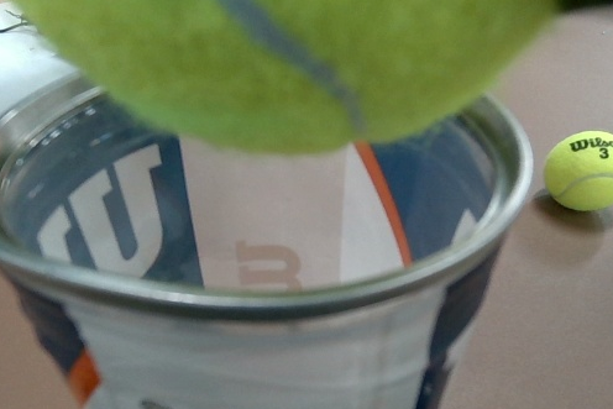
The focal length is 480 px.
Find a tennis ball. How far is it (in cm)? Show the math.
Location: (588, 169)
Edges: (589, 131), (589, 210)
Apparent span = 210 - 131 = 79 px
Real span ≈ 6.6 cm
Depth = focal length × real span / apparent span = 480 × 6.6 / 79 = 40.1 cm
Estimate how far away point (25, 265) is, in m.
0.060
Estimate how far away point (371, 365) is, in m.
0.067
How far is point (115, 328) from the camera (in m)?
0.061
